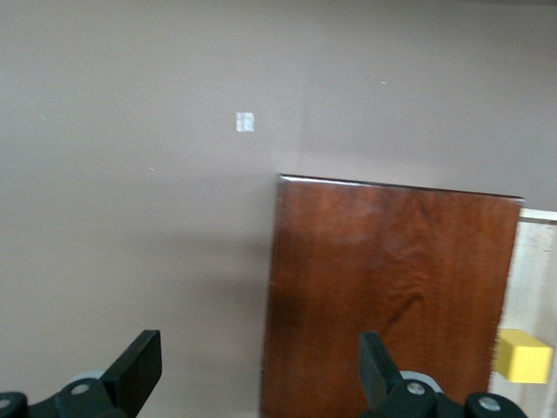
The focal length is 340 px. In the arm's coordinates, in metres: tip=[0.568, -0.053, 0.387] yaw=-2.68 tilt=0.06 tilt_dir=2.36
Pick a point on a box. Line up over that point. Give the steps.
Box: at (383, 295)
Spot straight below the gripper: (270, 217)
Offset right in the picture ≈ 0.121 m
Offset up in the picture ≈ -0.055 m
Picture right, in the arm's axes = (cos(yaw), sin(yaw)) = (cos(-2.68), sin(-2.68)) = (-0.895, -0.445)
Picture up, in the arm's axes = (-sin(yaw), cos(yaw)) = (0.445, -0.895)
Move = offset right * picture right + offset up * picture up = 0.121 * (-0.895, -0.445) + (-0.055) * (0.445, -0.895) = (-0.133, -0.005) m
New position = tip + move = (0.568, -0.053) + (-0.133, -0.005) = (0.435, -0.058) m
Distance to move = sqrt((-0.133)^2 + (-0.005)^2) = 0.133 m
Lined up before the move (within 0.02 m)? 0.133 >= 0.02, so no
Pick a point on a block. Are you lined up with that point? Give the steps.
Block: at (522, 358)
Spot straight below the gripper: (270, 217)
Offset right in the picture ≈ 0.317 m
Offset up in the picture ≈ -0.162 m
Picture right, in the arm's axes = (cos(yaw), sin(yaw)) = (cos(-2.68), sin(-2.68)) = (-0.895, -0.445)
Picture up, in the arm's axes = (-sin(yaw), cos(yaw)) = (0.445, -0.895)
Move = offset right * picture right + offset up * picture up = 0.317 * (-0.895, -0.445) + (-0.162) * (0.445, -0.895) = (-0.356, 0.004) m
New position = tip + move = (0.568, -0.053) + (-0.356, 0.004) = (0.212, -0.049) m
Distance to move = sqrt((-0.356)^2 + 0.004^2) = 0.356 m
Lined up (within 0.02 m)? 0.356 >= 0.02, so no
